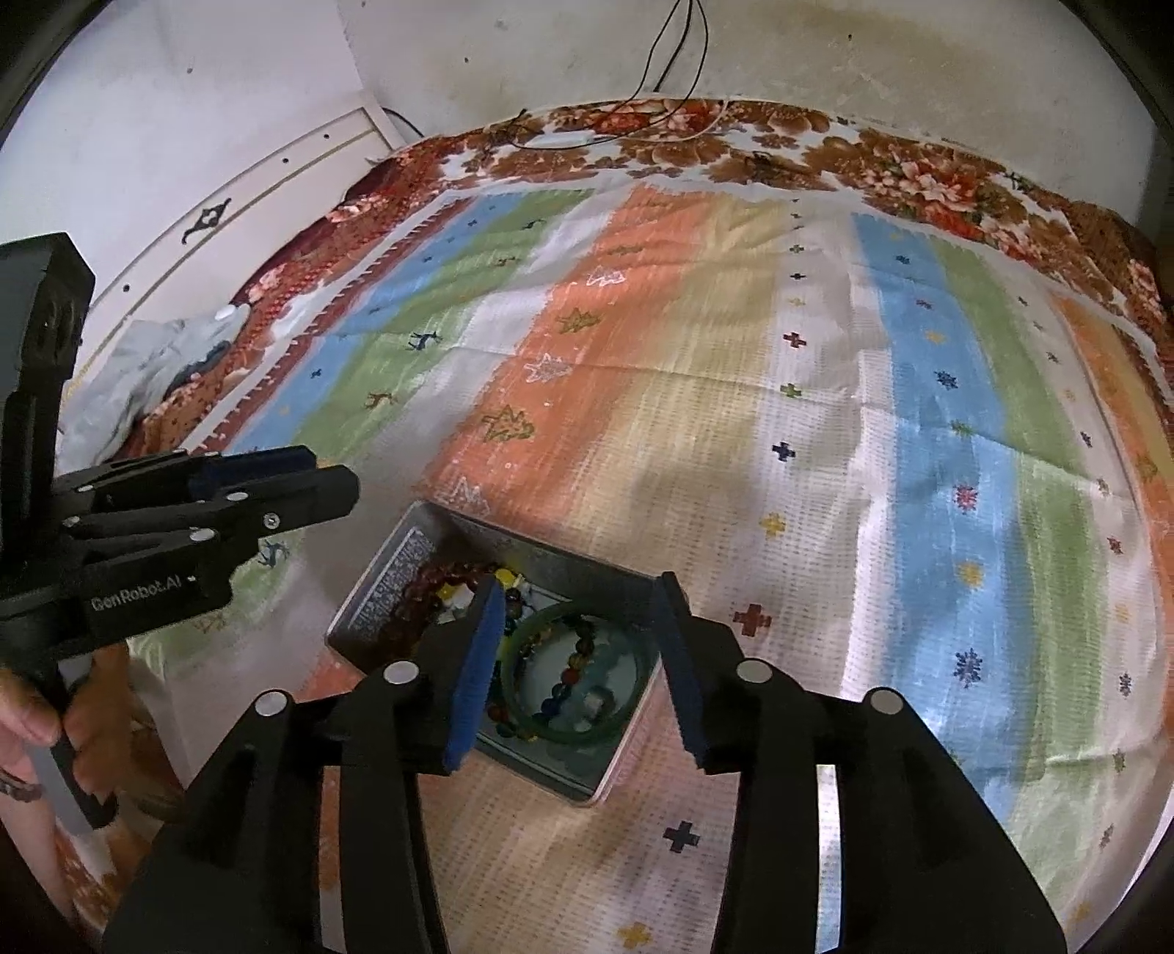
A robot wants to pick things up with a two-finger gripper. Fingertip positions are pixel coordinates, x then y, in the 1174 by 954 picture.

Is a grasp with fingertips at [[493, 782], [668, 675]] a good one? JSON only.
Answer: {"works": true}

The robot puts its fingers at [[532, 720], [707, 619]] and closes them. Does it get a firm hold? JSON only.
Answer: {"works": false, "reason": "slips"}

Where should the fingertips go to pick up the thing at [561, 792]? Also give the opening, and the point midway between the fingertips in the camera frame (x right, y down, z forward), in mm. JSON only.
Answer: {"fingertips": [[585, 743], [626, 820]], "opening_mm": 37, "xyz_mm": [8, 119, 150]}

